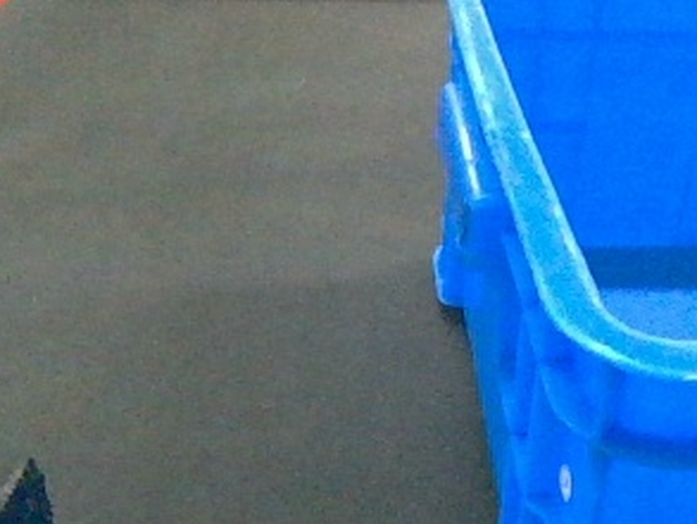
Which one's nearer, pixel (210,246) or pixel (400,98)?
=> pixel (210,246)
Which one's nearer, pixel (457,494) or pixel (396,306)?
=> pixel (457,494)
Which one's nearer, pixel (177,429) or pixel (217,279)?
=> pixel (177,429)
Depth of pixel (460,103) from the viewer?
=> 387 mm
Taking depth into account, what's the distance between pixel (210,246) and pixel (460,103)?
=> 251 mm
